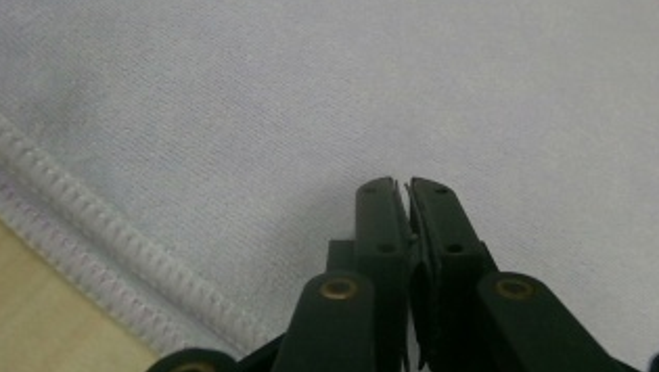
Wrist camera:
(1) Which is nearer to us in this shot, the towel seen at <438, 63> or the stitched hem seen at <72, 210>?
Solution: stitched hem
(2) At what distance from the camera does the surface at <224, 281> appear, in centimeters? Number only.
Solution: 10.1
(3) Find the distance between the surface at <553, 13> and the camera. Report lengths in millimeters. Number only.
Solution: 188
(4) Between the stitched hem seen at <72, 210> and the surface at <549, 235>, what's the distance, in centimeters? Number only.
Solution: 13.5
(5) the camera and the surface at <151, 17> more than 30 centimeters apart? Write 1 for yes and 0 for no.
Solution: 0
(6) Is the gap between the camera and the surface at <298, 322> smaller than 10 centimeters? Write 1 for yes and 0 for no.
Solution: 1
